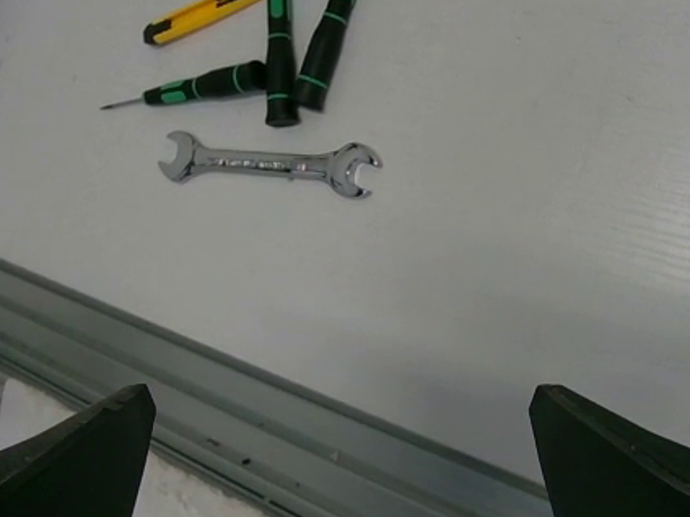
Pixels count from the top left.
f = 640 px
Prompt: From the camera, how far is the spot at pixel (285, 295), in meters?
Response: approx. 0.364 m

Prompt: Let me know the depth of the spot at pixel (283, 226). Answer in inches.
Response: approx. 14.4 in

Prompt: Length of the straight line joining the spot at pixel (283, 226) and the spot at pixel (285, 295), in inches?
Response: approx. 1.5 in

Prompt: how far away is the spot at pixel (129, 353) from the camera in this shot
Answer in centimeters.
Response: approx. 43.7 cm

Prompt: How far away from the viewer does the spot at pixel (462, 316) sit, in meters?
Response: approx. 0.310 m

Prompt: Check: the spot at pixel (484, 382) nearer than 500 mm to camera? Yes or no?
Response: yes

